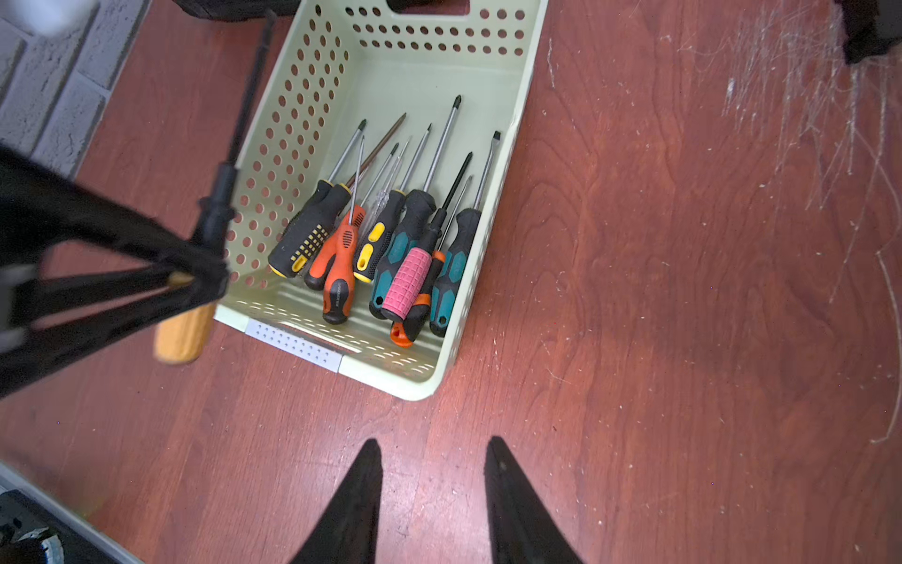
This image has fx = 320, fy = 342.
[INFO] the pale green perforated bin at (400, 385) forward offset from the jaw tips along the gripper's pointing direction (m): 0.080
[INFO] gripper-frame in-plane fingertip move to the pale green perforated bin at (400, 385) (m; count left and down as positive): (0.025, 0.049)
